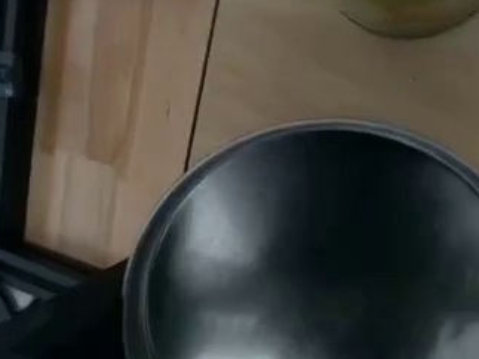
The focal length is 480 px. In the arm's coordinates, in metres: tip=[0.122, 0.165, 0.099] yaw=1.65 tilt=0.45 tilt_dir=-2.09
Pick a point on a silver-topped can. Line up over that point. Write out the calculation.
Silver-topped can: pixel (335, 288)
Spot straight below the gripper: (338, 270)
Gap right in the picture ≈ 0.004 m
Gap up in the picture ≈ 0.002 m
Picture right, in the arm's axes = (cos(yaw), sin(yaw)) = (cos(1.65), sin(1.65)) = (-0.079, 0.997)
Picture up, in the arm's axes = (-sin(yaw), cos(yaw)) = (-0.997, -0.079)
Move = gap right × picture right + gap up × picture up = 0.004 × (-0.079, 0.997) + 0.002 × (-0.997, -0.079) = (-0.002, 0.004) m
Target = tip + move = (0.122, 0.165) + (-0.002, 0.004) = (0.120, 0.169) m
Length of the move = √((-0.002)² + 0.004²) = 0.004 m
Lined up before the move (within 0.02 m)? 0.004 < 0.02, so yes
